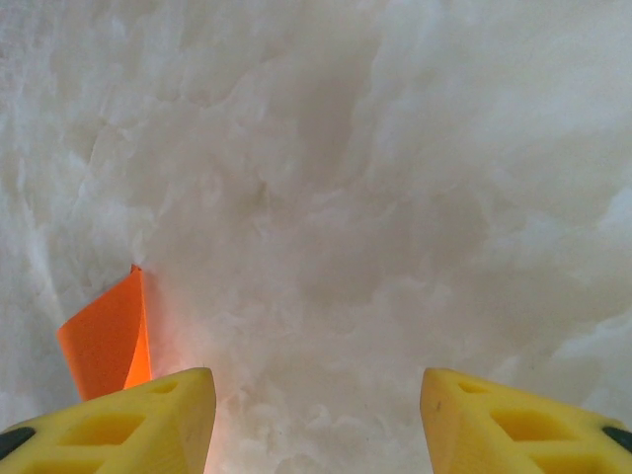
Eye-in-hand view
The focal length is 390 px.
In this image, the depth of the spot at x=144, y=261 is roughly 20.4 centimetres.
The z-distance from the camera to the spot at x=571, y=79 is 9.6 centimetres.
The spot at x=294, y=116 is at a depth of 14.4 centimetres.
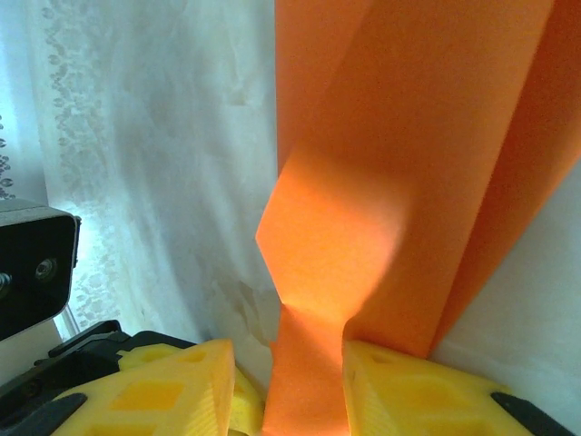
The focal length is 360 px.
In this image, the depth of the spot at x=251, y=52 is roughly 11.0 centimetres.
The z-distance from the camera to the spot at x=192, y=32 is 13.4 centimetres.
The spot at x=379, y=201 is at a depth of 7.5 centimetres.
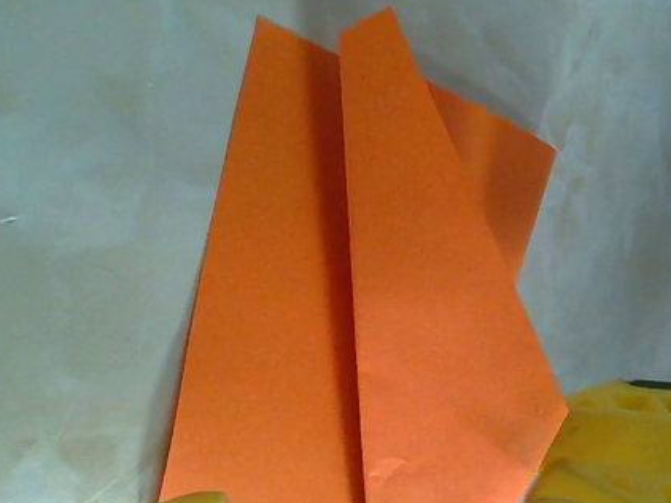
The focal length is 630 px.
In this image, the depth of the spot at x=433, y=70 is roughly 14.1 centimetres.
The z-distance from the camera to the spot at x=10, y=241 is 9.5 centimetres.
The spot at x=523, y=271 is at a depth of 18.3 centimetres.
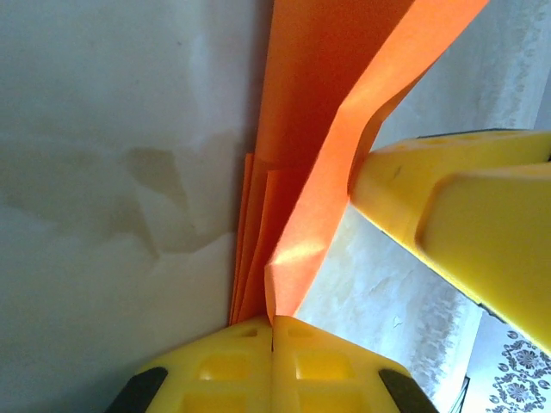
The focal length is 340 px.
In this image, the depth of the spot at x=448, y=120 is roughly 18.3 centimetres.
The z-distance from the camera to the spot at x=280, y=283 is 9.1 centimetres.
The spot at x=282, y=210 is at a depth of 8.1 centimetres.
